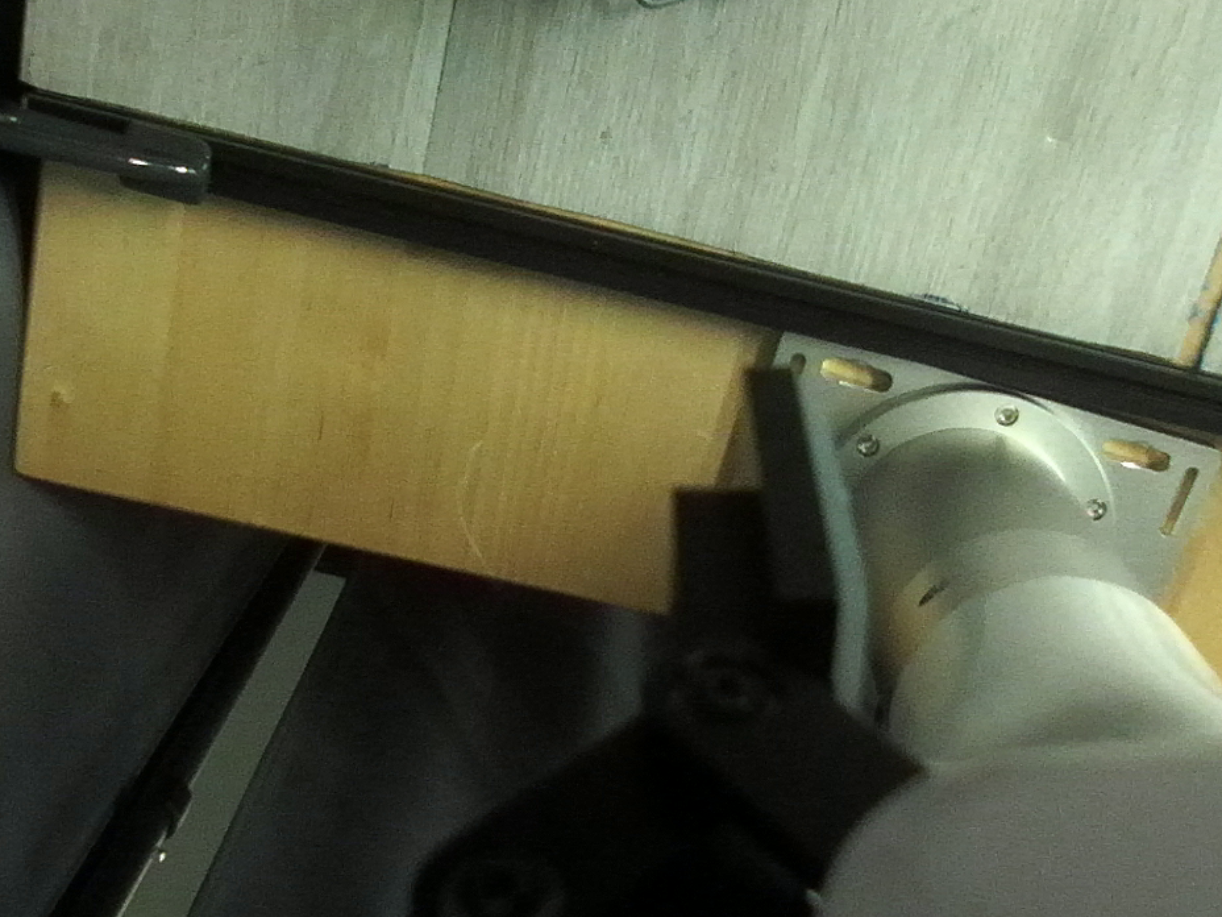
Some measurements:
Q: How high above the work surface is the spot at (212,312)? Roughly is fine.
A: 0cm
